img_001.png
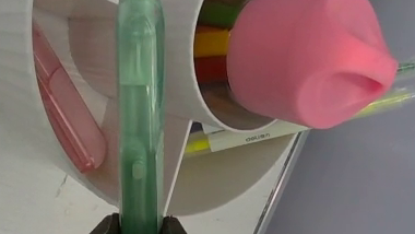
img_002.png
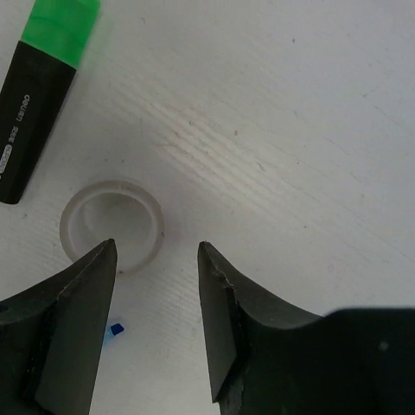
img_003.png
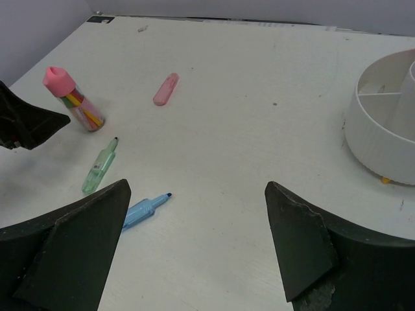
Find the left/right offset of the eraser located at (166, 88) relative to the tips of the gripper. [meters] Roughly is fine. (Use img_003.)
0.08 to the left
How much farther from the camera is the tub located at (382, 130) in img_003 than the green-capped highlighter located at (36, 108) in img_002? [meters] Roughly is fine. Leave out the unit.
0.10
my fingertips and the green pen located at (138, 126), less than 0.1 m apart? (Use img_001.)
Yes.
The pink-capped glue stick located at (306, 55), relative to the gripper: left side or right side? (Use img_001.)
right
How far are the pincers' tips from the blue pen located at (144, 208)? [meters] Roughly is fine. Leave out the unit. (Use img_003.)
0.24
